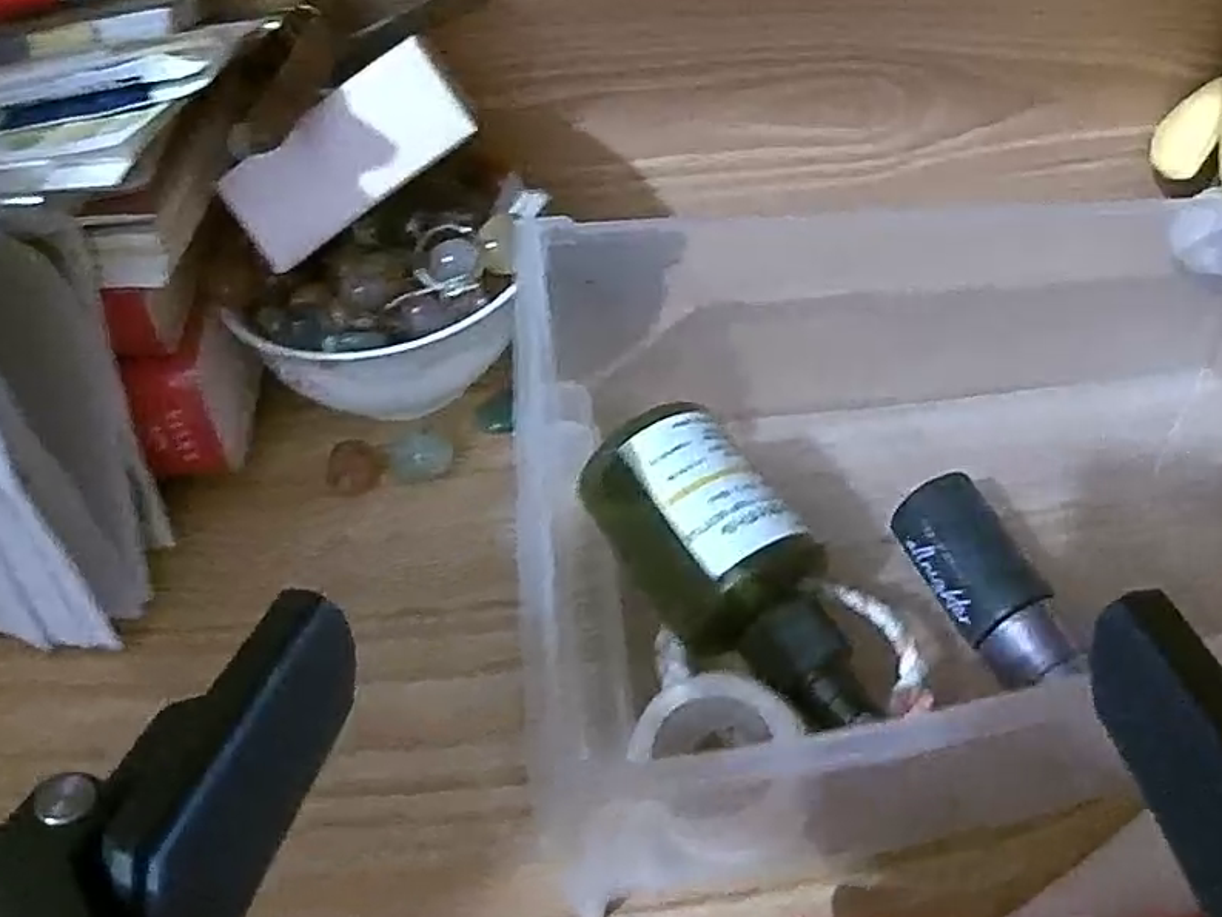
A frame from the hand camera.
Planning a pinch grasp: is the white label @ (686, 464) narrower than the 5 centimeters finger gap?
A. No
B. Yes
B
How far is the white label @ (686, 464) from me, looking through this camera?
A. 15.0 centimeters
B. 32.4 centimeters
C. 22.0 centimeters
C
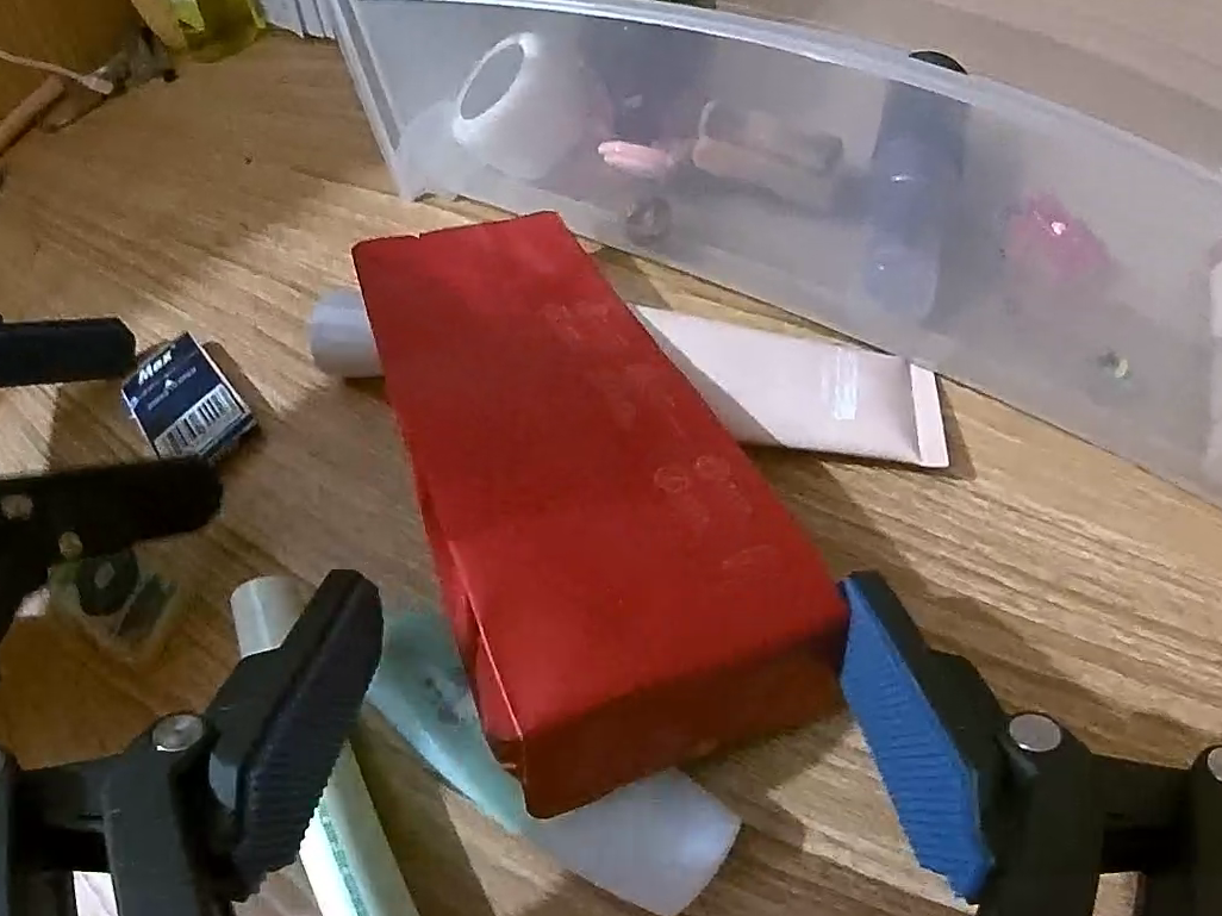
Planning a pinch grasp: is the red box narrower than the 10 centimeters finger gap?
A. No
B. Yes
B
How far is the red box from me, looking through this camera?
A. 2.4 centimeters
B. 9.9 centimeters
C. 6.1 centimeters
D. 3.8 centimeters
B
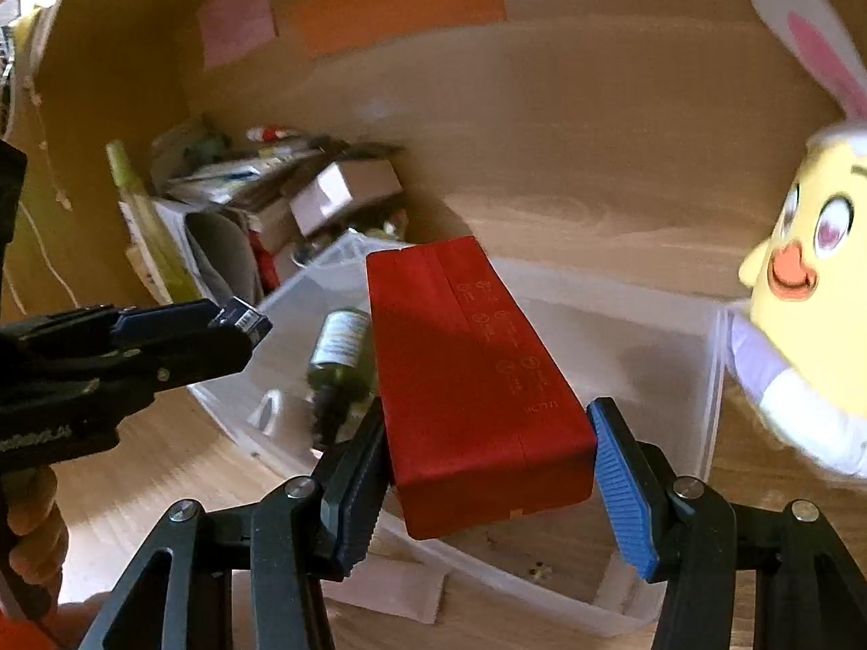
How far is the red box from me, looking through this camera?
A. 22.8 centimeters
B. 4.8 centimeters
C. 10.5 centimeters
C
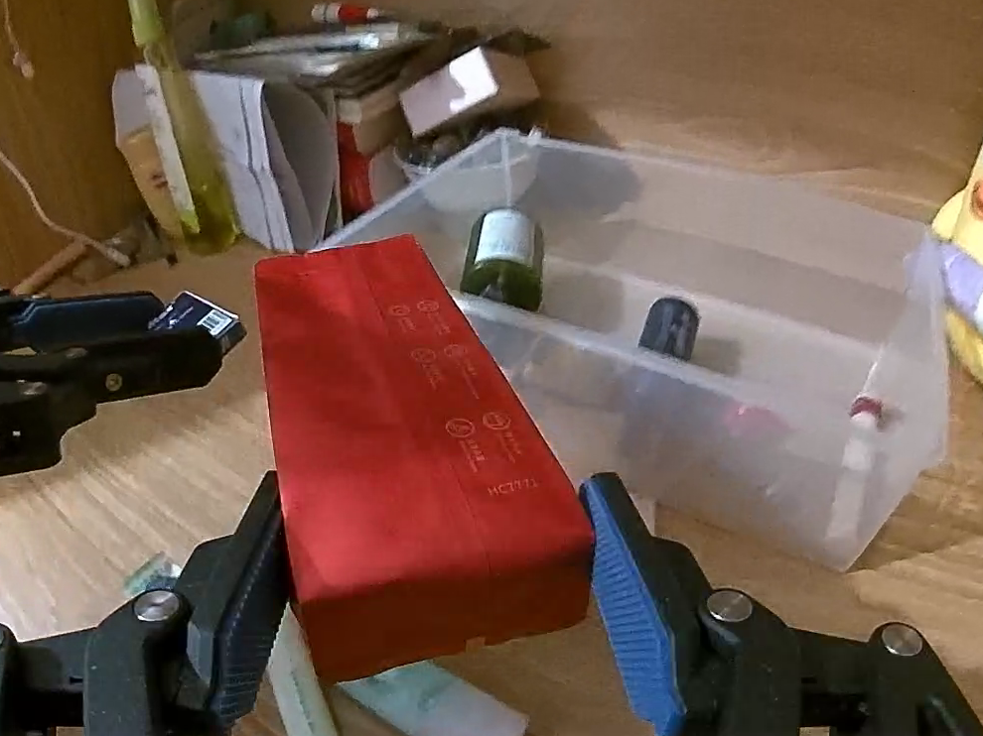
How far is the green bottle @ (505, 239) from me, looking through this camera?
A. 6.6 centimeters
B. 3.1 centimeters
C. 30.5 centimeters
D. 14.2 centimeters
C
